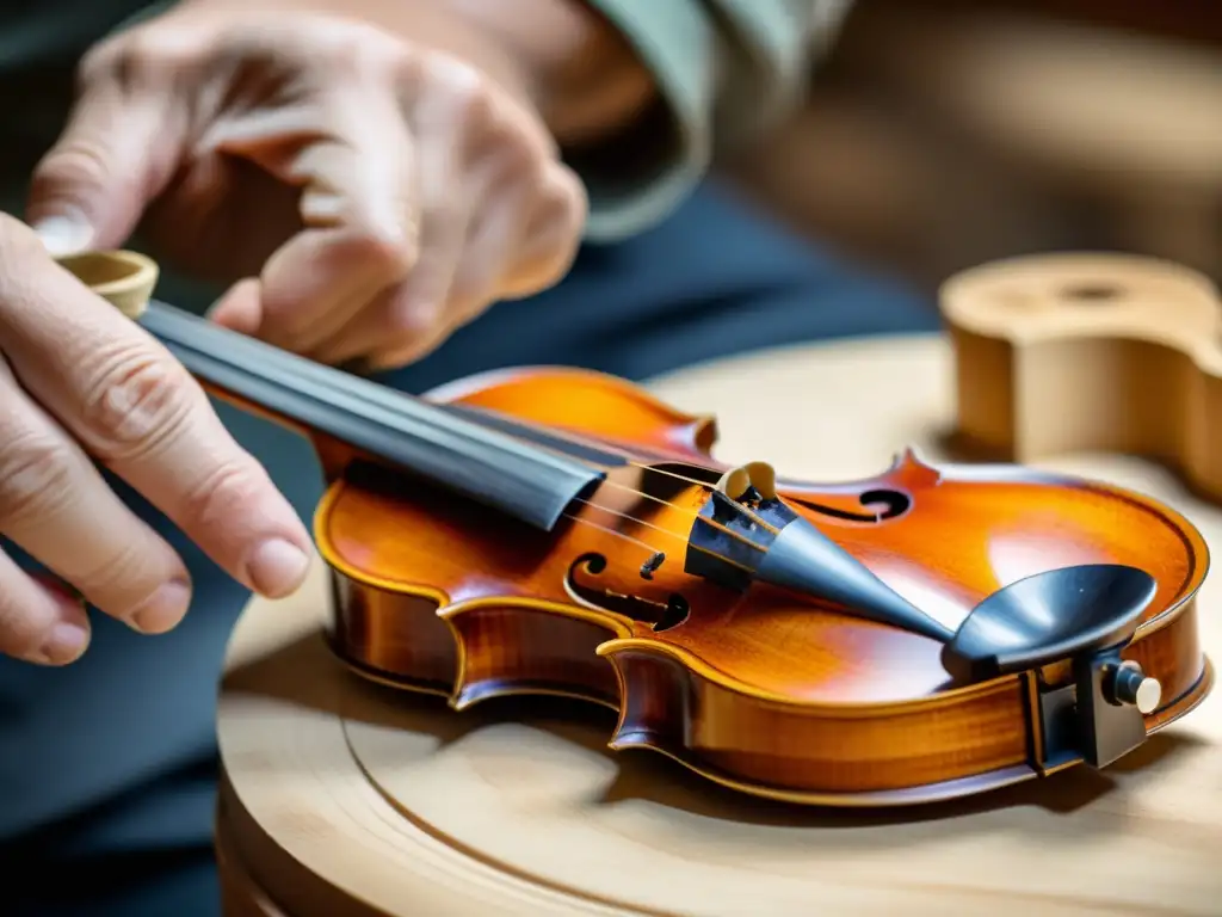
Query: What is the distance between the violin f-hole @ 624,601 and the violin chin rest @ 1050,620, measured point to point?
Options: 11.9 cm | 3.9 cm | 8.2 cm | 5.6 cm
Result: 11.9 cm
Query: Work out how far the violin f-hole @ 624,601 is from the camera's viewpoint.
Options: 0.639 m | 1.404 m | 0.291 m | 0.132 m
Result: 0.639 m
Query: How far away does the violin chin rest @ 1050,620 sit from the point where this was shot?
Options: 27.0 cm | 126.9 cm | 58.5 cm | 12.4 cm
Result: 58.5 cm
